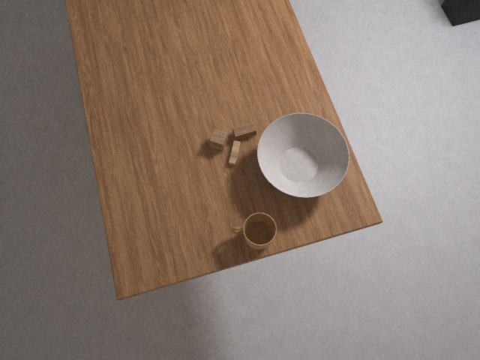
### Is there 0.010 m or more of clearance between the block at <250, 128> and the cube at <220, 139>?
yes

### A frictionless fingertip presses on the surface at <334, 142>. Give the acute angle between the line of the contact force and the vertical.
around 53 degrees

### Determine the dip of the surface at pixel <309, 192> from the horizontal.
around 52 degrees

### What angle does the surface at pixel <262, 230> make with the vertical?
around 90 degrees

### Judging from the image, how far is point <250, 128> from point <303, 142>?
around 0.168 m

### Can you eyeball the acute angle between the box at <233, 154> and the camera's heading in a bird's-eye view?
around 12 degrees

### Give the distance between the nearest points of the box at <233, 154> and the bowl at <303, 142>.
around 0.089 m

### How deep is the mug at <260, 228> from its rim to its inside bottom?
around 0.080 m

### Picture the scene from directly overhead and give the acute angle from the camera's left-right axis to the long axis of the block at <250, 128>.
around 18 degrees

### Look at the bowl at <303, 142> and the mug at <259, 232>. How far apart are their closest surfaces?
around 0.074 m

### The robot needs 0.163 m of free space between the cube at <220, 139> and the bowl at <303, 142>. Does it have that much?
no

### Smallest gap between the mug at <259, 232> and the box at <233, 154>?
around 0.179 m

